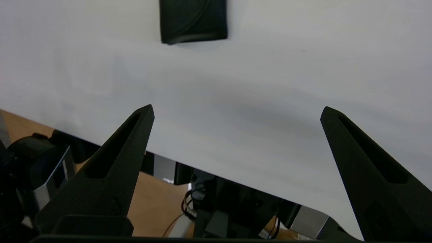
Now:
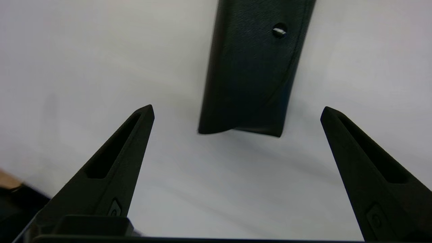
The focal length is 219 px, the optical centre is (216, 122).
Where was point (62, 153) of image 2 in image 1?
[80, 98]
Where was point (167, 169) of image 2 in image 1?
[158, 94]
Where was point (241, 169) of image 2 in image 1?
[212, 81]
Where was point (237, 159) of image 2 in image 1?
[207, 74]
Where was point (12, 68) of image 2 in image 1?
[28, 34]
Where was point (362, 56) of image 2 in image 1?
out of view
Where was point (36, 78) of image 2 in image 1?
[48, 39]
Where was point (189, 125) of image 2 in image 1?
[168, 53]
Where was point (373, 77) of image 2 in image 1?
out of view
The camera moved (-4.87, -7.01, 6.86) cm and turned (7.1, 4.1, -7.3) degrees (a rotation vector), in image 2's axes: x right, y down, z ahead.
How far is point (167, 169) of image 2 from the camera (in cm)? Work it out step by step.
In image 1: (158, 94)
Lens distortion: small
With the camera's turn undone = (158, 94) rotated by (-7.1, -4.1, 7.3) degrees = (144, 113)
Parallax in y = 113 - 169 = -56 px
Pixels from centre = 113 - 122 = -9 px
Depth = (focal length × move down - pixels from centre × move ahead) / parallax = (219 × (-7.01) - (-9) × 6.86) / (-56) = (-1535.19 - (-61.74)) / (-56) = -1473.45 / (-56) = 26.3 cm
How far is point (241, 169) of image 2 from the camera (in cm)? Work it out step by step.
In image 1: (212, 81)
Lens distortion: small
With the camera's turn undone = (212, 81) rotated by (-7.1, -4.1, 7.3) degrees = (200, 107)
Parallax in y = 107 - 169 = -62 px
Pixels from centre = 107 - 122 = -15 px
Depth = (focal length × move down - pixels from centre × move ahead) / parallax = (219 × (-7.01) - (-15) × 6.86) / (-62) = (-1535.19 - (-102.9)) / (-62) = -1432.29 / (-62) = 23.1 cm
